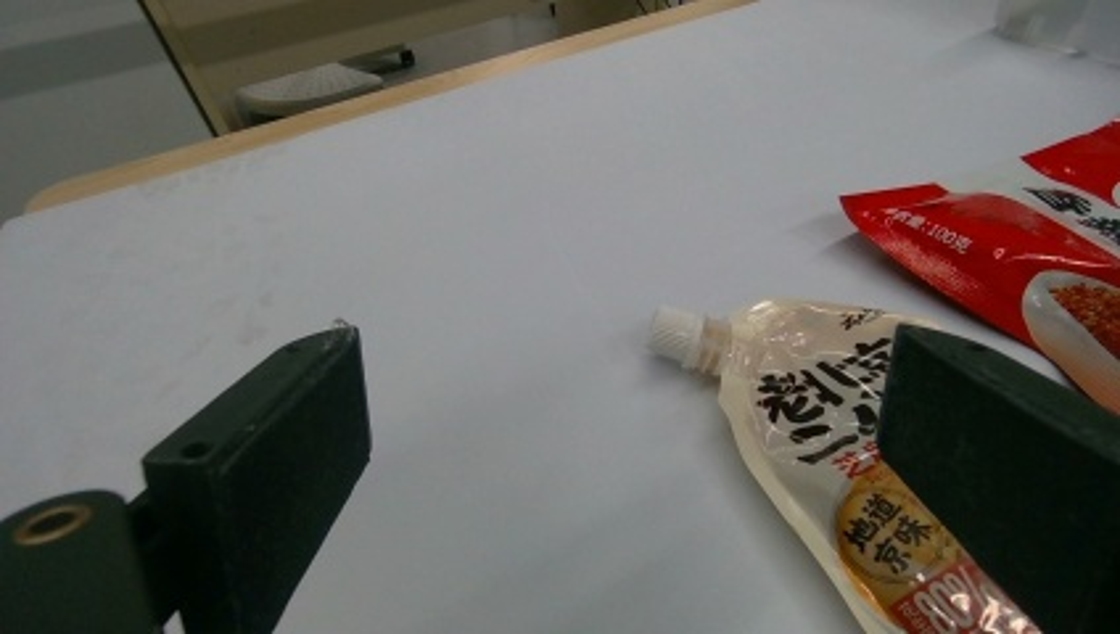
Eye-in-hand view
Teleop here, how wide is the white cap at (x=677, y=323) so I can set the jaws (m)?
0.018 meters
What's the depth of the packet at (x=796, y=355) in this frame (m)?
0.203 meters
